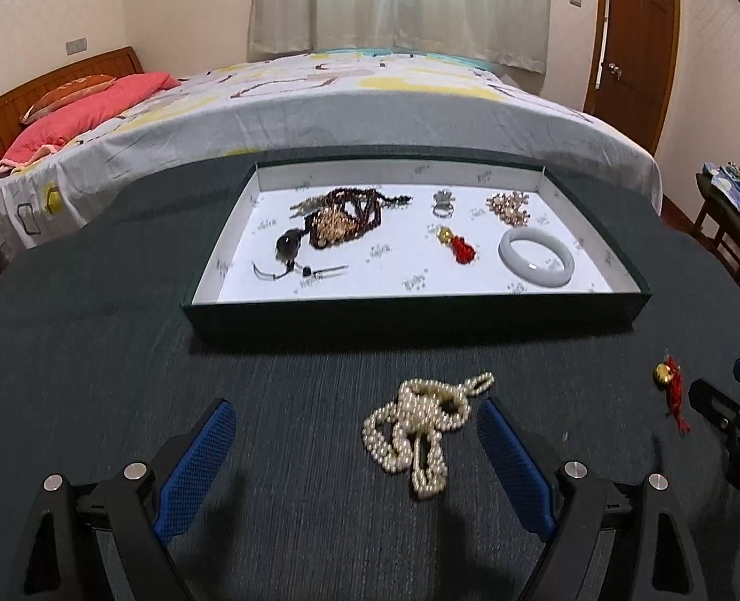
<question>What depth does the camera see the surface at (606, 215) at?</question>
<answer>The surface at (606, 215) sits about 34.7 centimetres away.</answer>
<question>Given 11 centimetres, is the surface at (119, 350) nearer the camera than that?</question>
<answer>no</answer>
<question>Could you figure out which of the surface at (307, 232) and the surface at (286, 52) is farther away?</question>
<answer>The surface at (286, 52), by depth.</answer>
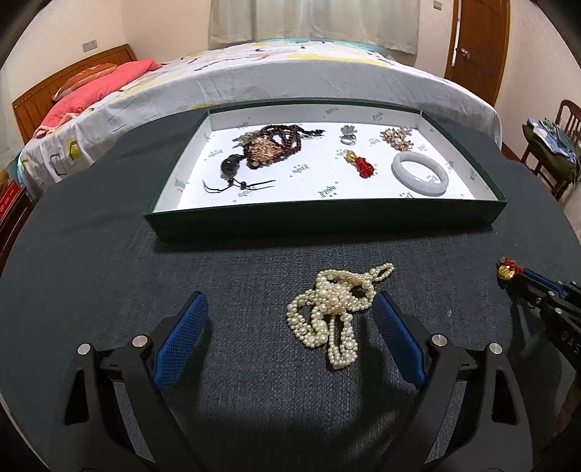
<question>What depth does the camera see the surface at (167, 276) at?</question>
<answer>The surface at (167, 276) sits about 14.7 centimetres away.</answer>
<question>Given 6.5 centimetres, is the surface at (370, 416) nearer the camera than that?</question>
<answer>no</answer>
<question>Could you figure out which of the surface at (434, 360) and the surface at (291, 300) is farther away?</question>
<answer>The surface at (291, 300), by depth.</answer>
